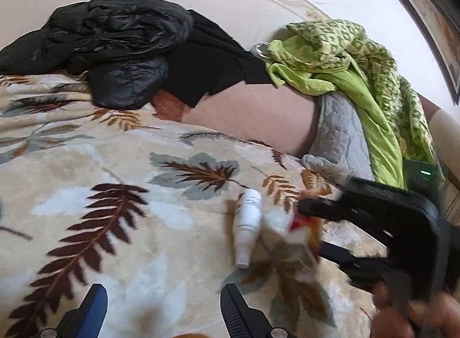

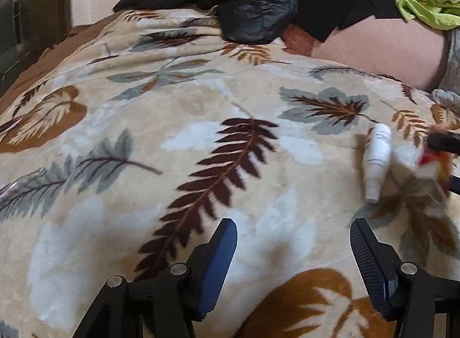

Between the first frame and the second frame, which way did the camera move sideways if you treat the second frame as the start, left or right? right
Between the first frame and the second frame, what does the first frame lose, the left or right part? left
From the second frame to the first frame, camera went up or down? up
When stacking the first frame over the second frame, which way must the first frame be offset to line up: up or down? up
